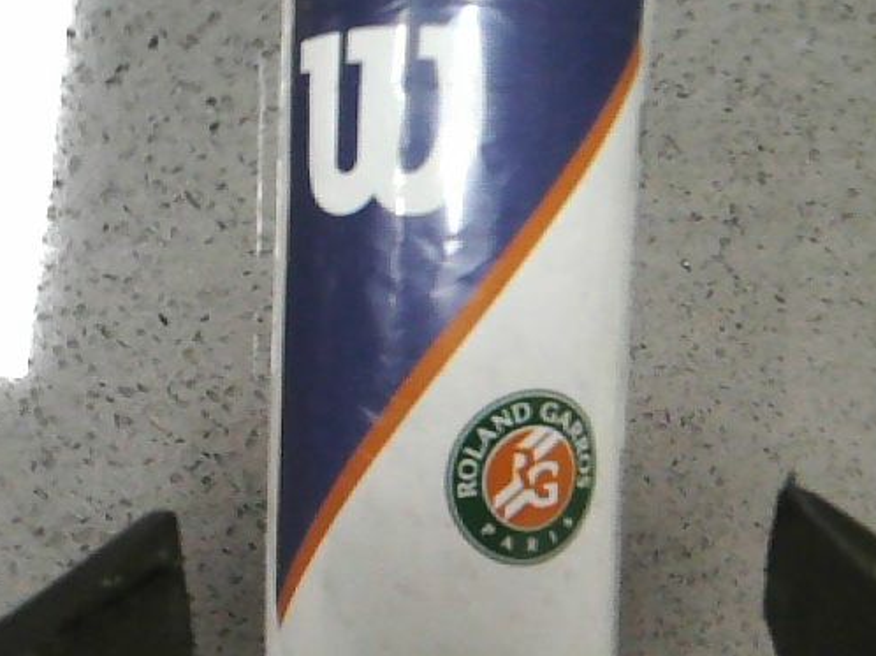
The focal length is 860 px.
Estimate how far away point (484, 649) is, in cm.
14.6
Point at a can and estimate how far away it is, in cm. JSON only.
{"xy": [461, 71], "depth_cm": 13.4}
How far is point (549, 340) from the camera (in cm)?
14.2
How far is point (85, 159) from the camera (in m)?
0.189
